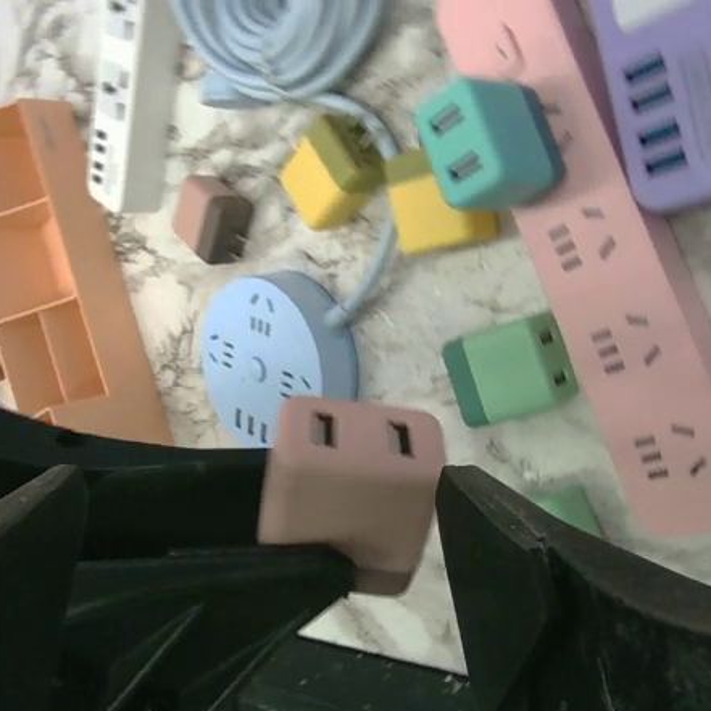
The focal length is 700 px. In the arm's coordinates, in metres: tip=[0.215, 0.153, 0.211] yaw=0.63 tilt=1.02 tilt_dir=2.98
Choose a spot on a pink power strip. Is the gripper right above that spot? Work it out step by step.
Pink power strip: pixel (653, 370)
Going straight down, the gripper lands at: (298, 467)
Offset right in the image: about 0.015 m
Offset up in the image: about 0.003 m
Image right, in the arm's axes = (cos(yaw), sin(yaw)) = (cos(0.63), sin(0.63)) = (0.808, 0.589)
Image up, in the arm's axes = (-sin(yaw), cos(yaw)) = (-0.589, 0.808)
Move = offset right * image right + offset up * image up = 0.015 * (0.808, 0.589) + 0.003 * (-0.589, 0.808) = (0.010, 0.011) m
Target = tip + move = (0.215, 0.153) + (0.010, 0.011) = (0.225, 0.164) m
Length of the move = sqrt(0.010^2 + 0.011^2) = 0.015 m
Lined up (within 0.02 m)? 0.015 < 0.02, so yes
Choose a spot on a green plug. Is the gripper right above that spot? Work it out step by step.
Green plug: pixel (510, 371)
Going straight down, the gripper lands at: (298, 467)
Offset right in the image: about -0.043 m (measured parallel to the ground, though from here the point appears right of the landing spot)
Offset up in the image: about -0.006 m (measured parallel to the ground, though from here the point appears above the landing spot)
Image right, in the arm's axes = (cos(yaw), sin(yaw)) = (cos(0.63), sin(0.63)) = (0.808, 0.589)
Image up, in the arm's axes = (-sin(yaw), cos(yaw)) = (-0.589, 0.808)
Move = offset right * image right + offset up * image up = -0.043 * (0.808, 0.589) + (-0.006) * (-0.589, 0.808) = (-0.031, -0.030) m
Target = tip + move = (0.215, 0.153) + (-0.031, -0.030) = (0.184, 0.123) m
Length of the move = sqrt((-0.031)^2 + (-0.030)^2) = 0.043 m
Lined up (within 0.02 m)? 0.043 >= 0.02, so no
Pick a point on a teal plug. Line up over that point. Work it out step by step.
Teal plug: pixel (487, 136)
Going straight down, the gripper lands at: (298, 467)
Offset right in the image: about -0.026 m (measured parallel to the ground, though from here the point appears right of the landing spot)
Offset up in the image: about 0.081 m
Image right, in the arm's axes = (cos(yaw), sin(yaw)) = (cos(0.63), sin(0.63)) = (0.808, 0.589)
Image up, in the arm's axes = (-sin(yaw), cos(yaw)) = (-0.589, 0.808)
Move = offset right * image right + offset up * image up = -0.026 * (0.808, 0.589) + 0.081 * (-0.589, 0.808) = (-0.069, 0.050) m
Target = tip + move = (0.215, 0.153) + (-0.069, 0.050) = (0.146, 0.203) m
Length of the move = sqrt((-0.069)^2 + 0.050^2) = 0.085 m
Lined up before moving (within 0.02 m)? 0.085 >= 0.02, so no
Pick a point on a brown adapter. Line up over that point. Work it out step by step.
Brown adapter: pixel (212, 218)
Going straight down, the gripper lands at: (298, 467)
Offset right in the image: about -0.241 m
Offset up in the image: about 0.058 m
Image right, in the arm's axes = (cos(yaw), sin(yaw)) = (cos(0.63), sin(0.63)) = (0.808, 0.589)
Image up, in the arm's axes = (-sin(yaw), cos(yaw)) = (-0.589, 0.808)
Move = offset right * image right + offset up * image up = -0.241 * (0.808, 0.589) + 0.058 * (-0.589, 0.808) = (-0.229, -0.095) m
Target = tip + move = (0.215, 0.153) + (-0.229, -0.095) = (-0.014, 0.058) m
Length of the move = sqrt((-0.229)^2 + (-0.095)^2) = 0.248 m
Lined up before moving (within 0.02 m)? 0.248 >= 0.02, so no
